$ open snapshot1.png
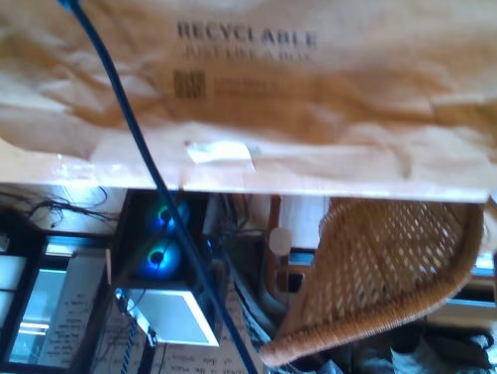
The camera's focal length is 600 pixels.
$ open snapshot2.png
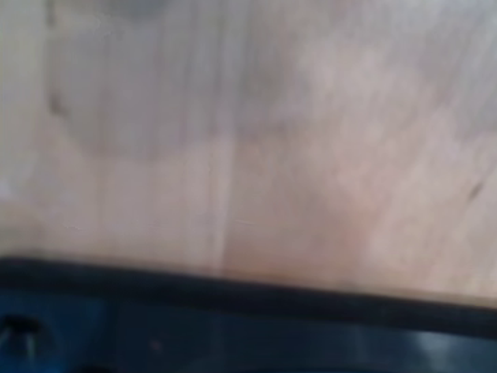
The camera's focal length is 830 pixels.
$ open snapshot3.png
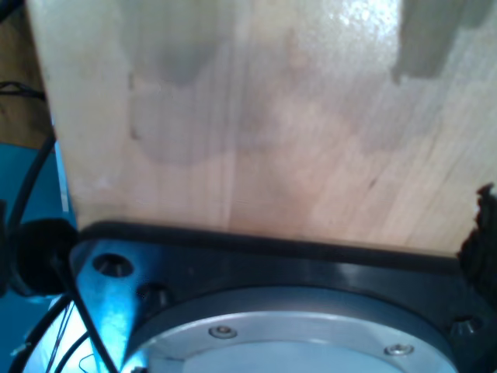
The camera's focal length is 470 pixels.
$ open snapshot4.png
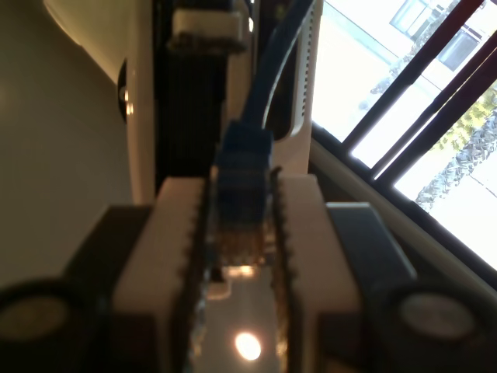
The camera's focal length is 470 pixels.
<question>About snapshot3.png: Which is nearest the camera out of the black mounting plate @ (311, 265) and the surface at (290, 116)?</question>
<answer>surface at (290, 116)</answer>
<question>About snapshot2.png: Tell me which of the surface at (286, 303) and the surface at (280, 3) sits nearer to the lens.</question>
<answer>surface at (280, 3)</answer>
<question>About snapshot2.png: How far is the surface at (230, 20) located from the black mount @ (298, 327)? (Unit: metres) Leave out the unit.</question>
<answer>0.06</answer>
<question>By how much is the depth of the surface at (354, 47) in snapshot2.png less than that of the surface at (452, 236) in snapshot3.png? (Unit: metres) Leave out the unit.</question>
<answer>0.03</answer>
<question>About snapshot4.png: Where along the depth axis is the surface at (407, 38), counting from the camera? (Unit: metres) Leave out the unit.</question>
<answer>2.25</answer>
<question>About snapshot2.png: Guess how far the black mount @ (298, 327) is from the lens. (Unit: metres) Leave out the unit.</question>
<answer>0.14</answer>
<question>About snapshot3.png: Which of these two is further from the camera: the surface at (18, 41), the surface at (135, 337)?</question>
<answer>surface at (18, 41)</answer>
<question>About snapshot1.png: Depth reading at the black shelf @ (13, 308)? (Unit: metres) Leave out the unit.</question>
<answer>2.47</answer>
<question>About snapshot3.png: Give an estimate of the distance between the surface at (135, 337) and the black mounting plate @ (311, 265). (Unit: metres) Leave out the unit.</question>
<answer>0.06</answer>
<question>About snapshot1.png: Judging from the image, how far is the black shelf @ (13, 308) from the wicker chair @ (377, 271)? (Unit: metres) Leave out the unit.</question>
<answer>1.78</answer>
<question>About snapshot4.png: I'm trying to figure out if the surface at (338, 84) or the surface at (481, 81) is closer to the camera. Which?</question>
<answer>surface at (481, 81)</answer>
